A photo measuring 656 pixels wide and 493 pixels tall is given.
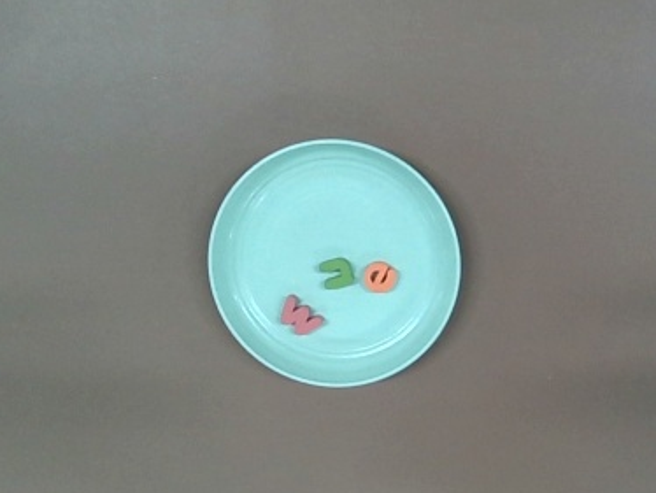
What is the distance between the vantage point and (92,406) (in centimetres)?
61.7

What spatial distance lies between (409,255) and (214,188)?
6.52 inches

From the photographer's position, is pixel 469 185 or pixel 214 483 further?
pixel 214 483

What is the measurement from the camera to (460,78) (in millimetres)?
522

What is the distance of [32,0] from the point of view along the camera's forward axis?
1.852 ft

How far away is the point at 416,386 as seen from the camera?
56.9 centimetres

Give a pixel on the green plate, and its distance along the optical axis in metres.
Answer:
(316, 209), 0.550 metres

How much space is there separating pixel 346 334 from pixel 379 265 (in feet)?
0.213

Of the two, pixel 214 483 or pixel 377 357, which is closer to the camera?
pixel 377 357

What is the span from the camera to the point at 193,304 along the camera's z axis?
1.927 ft

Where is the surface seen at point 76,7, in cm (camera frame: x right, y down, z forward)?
(-19.0, -18.3, 56.0)

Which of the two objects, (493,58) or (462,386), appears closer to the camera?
(493,58)

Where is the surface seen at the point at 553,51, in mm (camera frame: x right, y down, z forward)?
(173, -150, 508)

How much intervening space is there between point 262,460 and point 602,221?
0.356 metres

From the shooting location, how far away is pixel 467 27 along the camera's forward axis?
0.516m

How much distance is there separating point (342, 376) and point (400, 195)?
156 mm

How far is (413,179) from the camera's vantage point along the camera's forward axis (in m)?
0.523

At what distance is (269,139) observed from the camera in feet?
1.817
